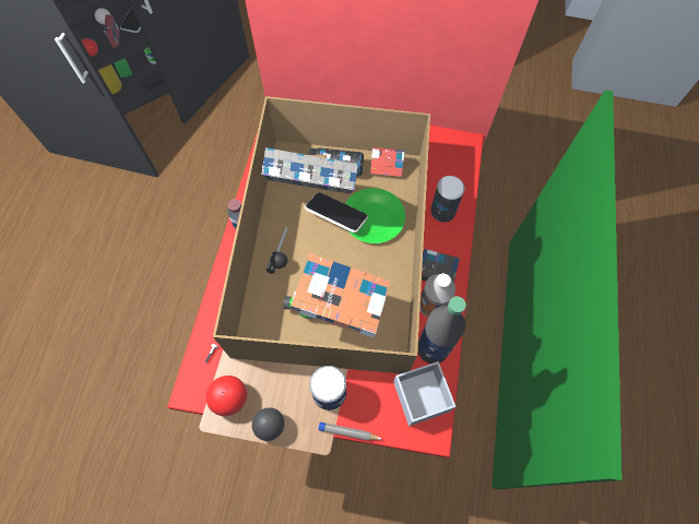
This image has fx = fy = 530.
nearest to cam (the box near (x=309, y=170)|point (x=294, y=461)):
the box near (x=309, y=170)
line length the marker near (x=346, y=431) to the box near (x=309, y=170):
56 cm
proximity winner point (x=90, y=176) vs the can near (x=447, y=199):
the can near (x=447, y=199)
